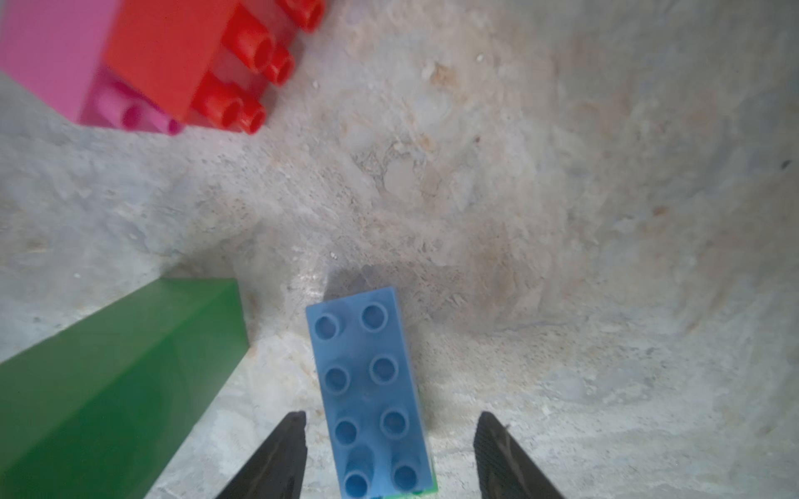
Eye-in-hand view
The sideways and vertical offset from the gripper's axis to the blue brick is 8 millimetres to the left and 13 millimetres up.
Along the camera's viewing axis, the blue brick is 94 millimetres out.
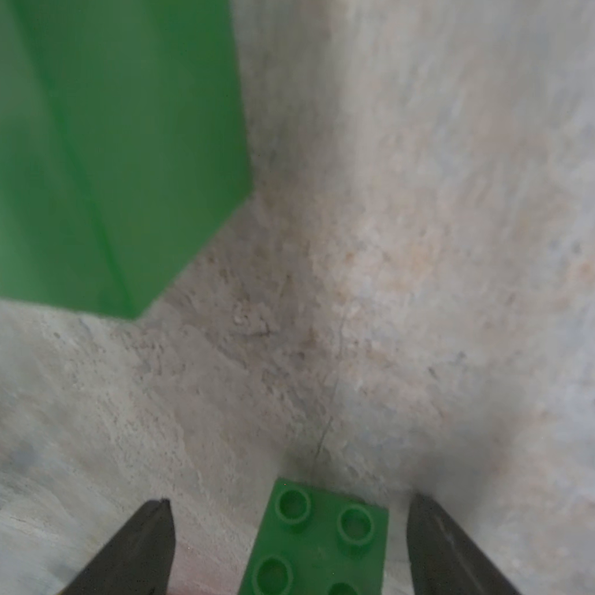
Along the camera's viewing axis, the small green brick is 86 millimetres out.
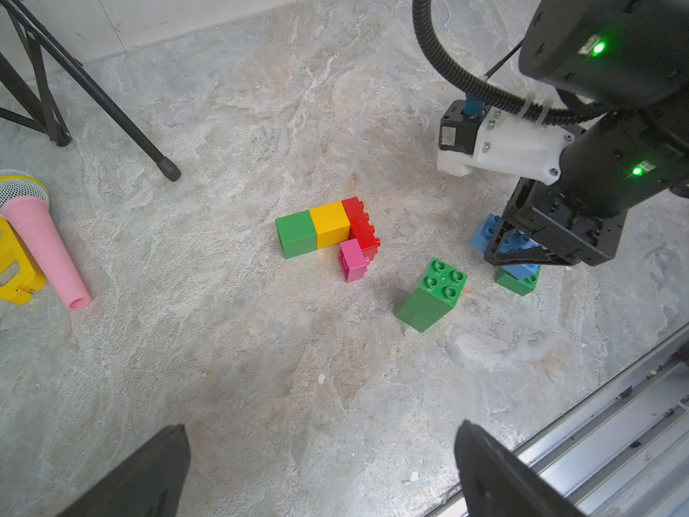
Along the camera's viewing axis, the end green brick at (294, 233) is 302 millimetres out.
